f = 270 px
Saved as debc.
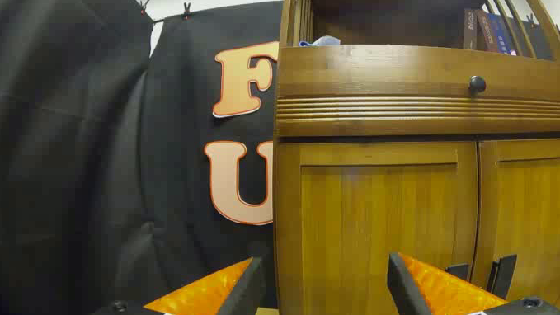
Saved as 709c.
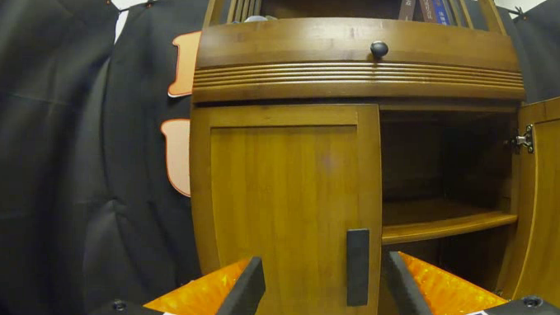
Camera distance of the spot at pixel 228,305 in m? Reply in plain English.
0.097 m from the camera.

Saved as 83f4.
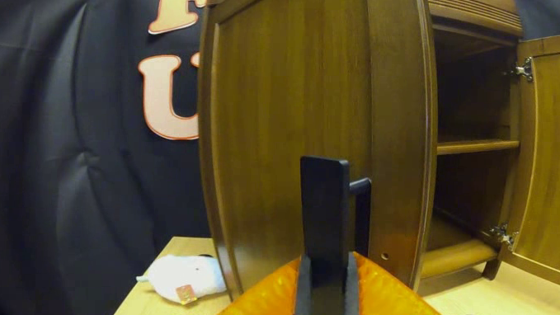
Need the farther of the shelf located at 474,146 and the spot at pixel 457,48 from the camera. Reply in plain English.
The spot at pixel 457,48 is deeper.

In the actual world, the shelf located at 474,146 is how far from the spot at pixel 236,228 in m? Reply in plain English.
I get 0.374 m.

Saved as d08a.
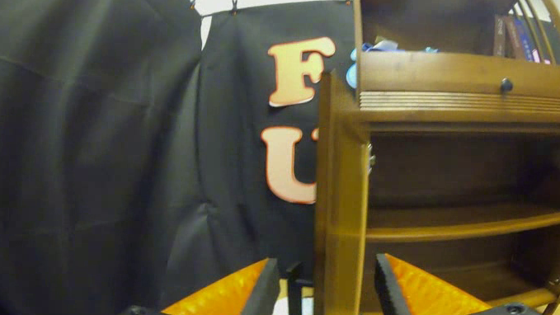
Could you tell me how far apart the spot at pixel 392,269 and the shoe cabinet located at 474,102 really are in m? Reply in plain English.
Straight line: 0.412 m.

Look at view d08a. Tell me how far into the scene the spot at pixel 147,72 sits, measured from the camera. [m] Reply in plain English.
Depth: 0.751 m.

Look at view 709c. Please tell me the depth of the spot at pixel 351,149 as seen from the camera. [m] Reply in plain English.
The camera is 0.357 m from the spot at pixel 351,149.

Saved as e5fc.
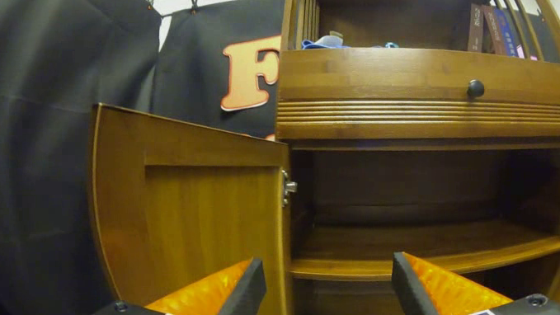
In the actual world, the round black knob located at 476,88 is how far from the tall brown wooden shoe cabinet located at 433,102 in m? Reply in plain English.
approx 0.070 m

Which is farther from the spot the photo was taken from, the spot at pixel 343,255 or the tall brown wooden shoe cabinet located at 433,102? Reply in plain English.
The spot at pixel 343,255, I'd say.

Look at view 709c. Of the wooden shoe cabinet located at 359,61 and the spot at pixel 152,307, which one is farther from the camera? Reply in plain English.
The wooden shoe cabinet located at 359,61 is farther.

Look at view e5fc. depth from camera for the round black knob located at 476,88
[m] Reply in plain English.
Roughly 0.275 m from the viewpoint.

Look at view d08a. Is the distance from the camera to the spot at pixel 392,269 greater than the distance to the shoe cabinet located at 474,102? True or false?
False

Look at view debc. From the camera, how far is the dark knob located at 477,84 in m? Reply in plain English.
I'd estimate 0.271 m.

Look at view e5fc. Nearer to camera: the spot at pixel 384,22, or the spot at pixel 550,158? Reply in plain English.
The spot at pixel 550,158, by the look of it.

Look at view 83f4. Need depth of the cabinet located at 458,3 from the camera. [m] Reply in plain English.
Roughly 0.286 m from the viewpoint.

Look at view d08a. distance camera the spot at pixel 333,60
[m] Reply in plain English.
It's 0.946 m away.

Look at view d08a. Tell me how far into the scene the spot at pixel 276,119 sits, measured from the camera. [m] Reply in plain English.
That's 1.000 m.

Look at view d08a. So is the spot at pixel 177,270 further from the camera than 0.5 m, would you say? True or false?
True

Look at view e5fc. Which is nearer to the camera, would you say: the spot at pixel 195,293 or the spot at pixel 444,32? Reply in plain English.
The spot at pixel 195,293 is in front.

